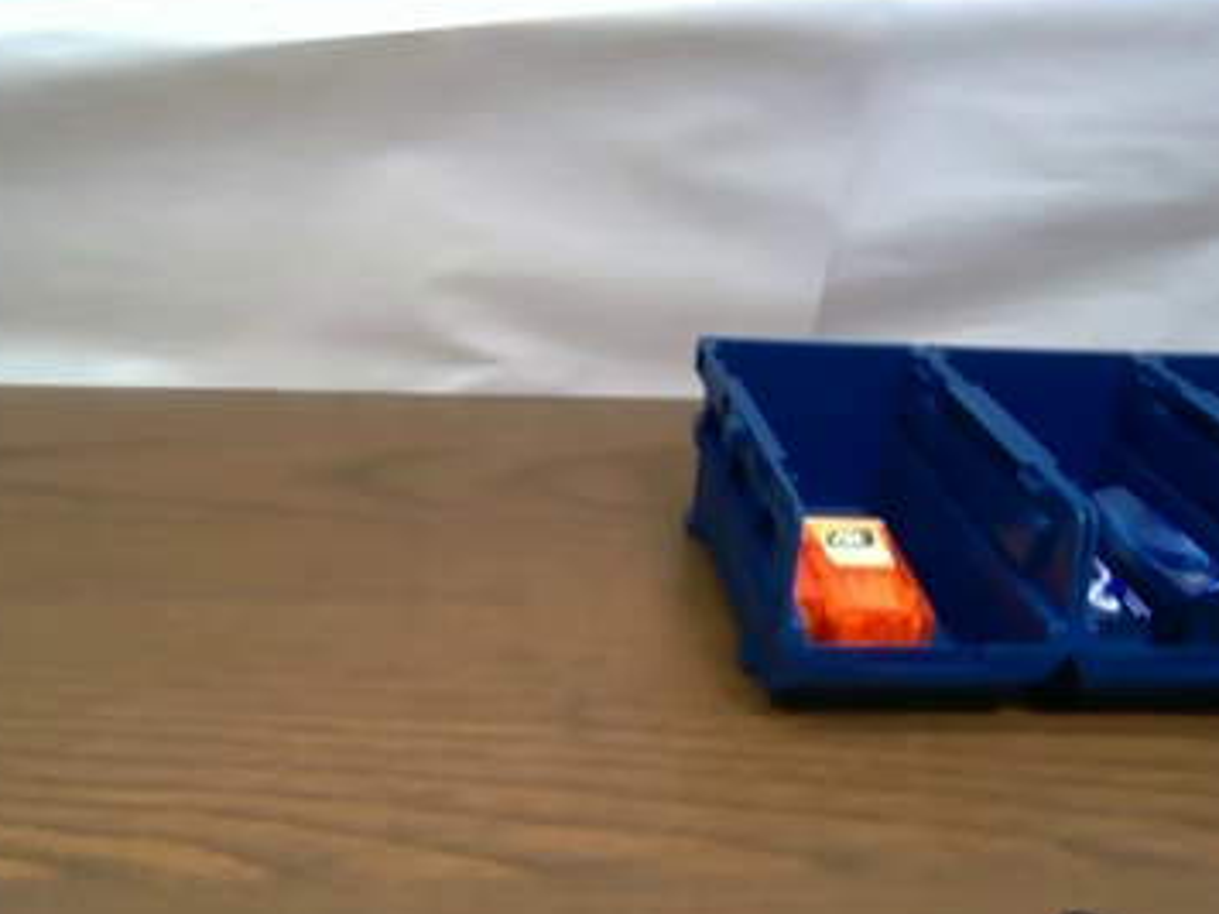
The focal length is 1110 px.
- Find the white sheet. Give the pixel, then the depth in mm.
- <258, 186>, 565 millimetres
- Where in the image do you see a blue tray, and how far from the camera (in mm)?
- <775, 600>, 386 millimetres
